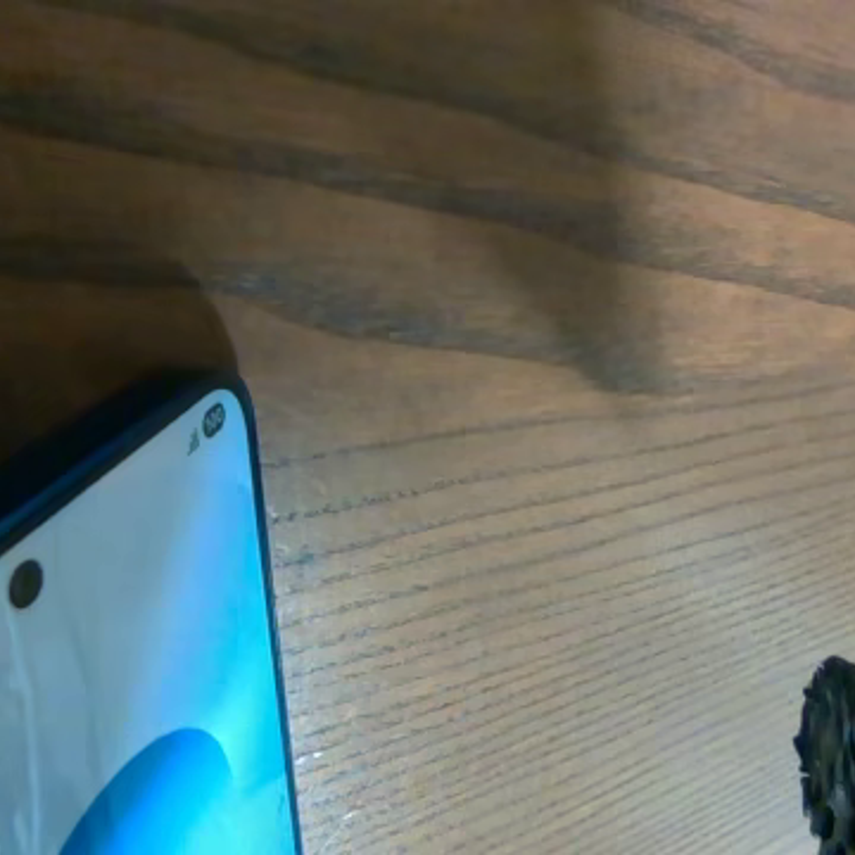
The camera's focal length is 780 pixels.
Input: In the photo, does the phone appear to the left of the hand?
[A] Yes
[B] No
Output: [A] Yes
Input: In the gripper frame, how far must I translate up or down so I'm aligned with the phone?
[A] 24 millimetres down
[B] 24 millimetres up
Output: [B] 24 millimetres up
